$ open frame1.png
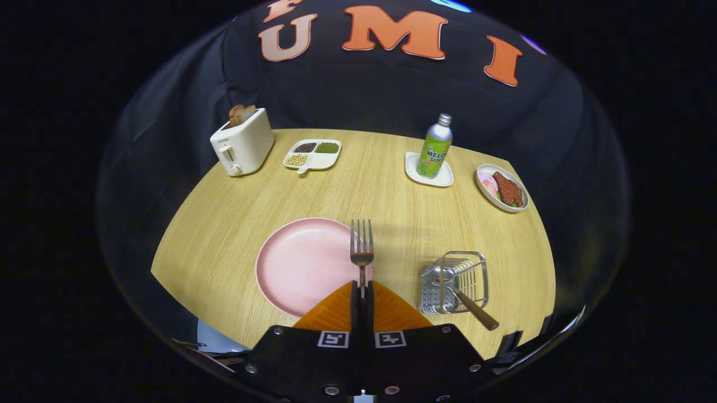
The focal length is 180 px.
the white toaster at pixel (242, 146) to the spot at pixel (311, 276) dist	401 mm
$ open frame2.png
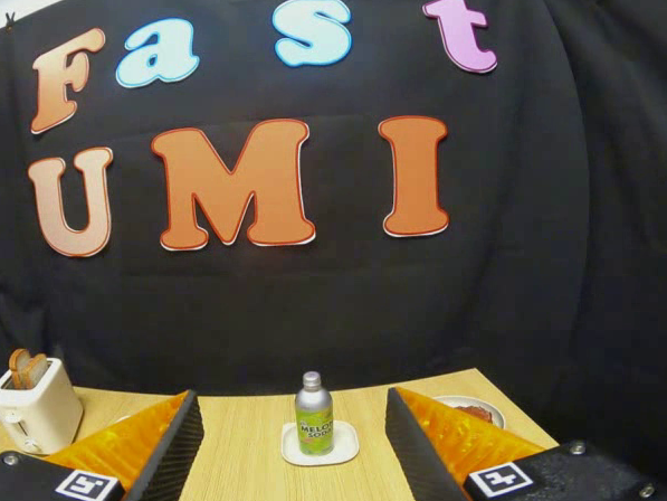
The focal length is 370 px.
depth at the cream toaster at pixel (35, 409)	406 mm
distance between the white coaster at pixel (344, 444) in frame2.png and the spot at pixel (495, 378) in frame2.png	541 mm
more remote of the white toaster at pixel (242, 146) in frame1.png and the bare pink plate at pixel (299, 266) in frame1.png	the white toaster
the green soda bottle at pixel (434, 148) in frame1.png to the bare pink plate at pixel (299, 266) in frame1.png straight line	398 mm
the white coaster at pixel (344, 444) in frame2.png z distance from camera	566 mm
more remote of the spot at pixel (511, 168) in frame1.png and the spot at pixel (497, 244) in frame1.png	the spot at pixel (511, 168) in frame1.png
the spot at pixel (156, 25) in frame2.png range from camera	691 mm
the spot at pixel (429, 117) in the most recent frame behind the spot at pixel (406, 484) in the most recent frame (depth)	333 mm
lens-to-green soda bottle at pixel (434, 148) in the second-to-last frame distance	376 mm
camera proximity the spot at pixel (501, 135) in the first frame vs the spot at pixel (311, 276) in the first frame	the spot at pixel (311, 276) in the first frame
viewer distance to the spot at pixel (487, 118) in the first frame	505 mm
